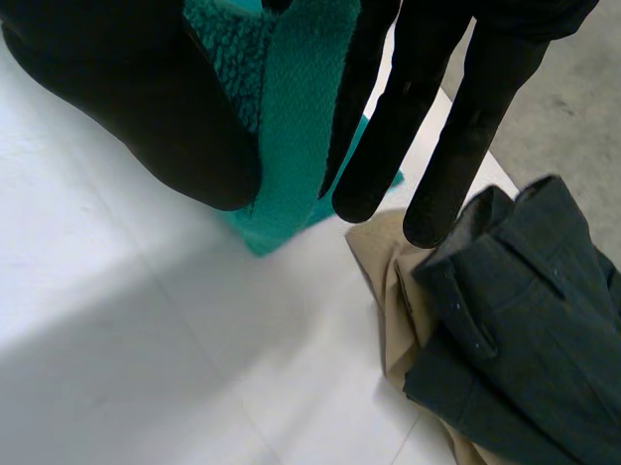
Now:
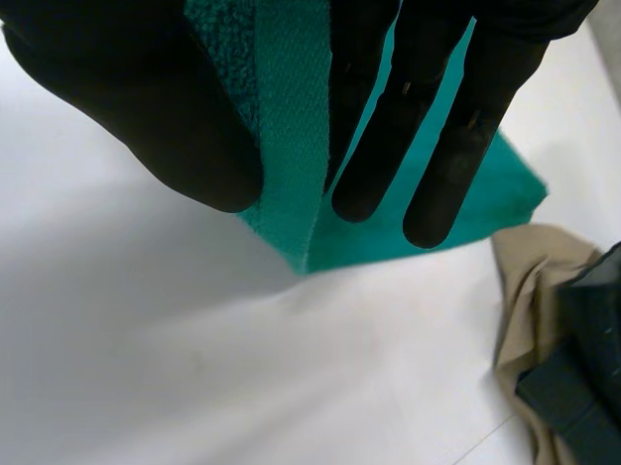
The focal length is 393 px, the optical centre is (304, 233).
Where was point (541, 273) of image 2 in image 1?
[397, 261]
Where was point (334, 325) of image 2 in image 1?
[176, 409]
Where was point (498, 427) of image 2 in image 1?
[407, 438]
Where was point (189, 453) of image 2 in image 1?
out of view
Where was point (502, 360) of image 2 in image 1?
[389, 363]
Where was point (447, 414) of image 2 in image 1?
[347, 449]
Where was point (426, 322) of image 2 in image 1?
[293, 358]
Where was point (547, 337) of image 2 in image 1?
[422, 325]
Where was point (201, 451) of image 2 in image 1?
out of view
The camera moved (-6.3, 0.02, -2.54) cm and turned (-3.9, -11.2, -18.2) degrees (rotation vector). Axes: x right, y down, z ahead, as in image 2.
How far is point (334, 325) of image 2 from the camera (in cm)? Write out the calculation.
Match in image 1: (176, 409)
Lens distortion: small
Without the rotation = (176, 409) rotated by (3.9, 11.2, 18.2) degrees = (218, 337)
Shift in x = 218 − 334 = -116 px
Pixels from centre = 218 − 304 = -86 px
Depth = (focal length × move right − pixels from centre × move ahead) / shift = (393 × (-6.3) − (-86) × (-2.54)) / (-116) = (-2475.9 − 218.44) / (-116) = -2694.34 / (-116) = 23.2 cm
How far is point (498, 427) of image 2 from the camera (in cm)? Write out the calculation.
Match in image 1: (407, 438)
Lens distortion: small
Without the rotation = (407, 438) rotated by (3.9, 11.2, 18.2) degrees = (419, 450)
Shift in x = 419 − 498 = -79 px
Pixels from centre = 419 − 304 = 115 px
Depth = (focal length × move right − pixels from centre × move ahead) / shift = (393 × (-6.3) − 115 × (-2.54)) / (-79) = (-2475.9 − (-292.1)) / (-79) = -2183.8 / (-79) = 27.6 cm
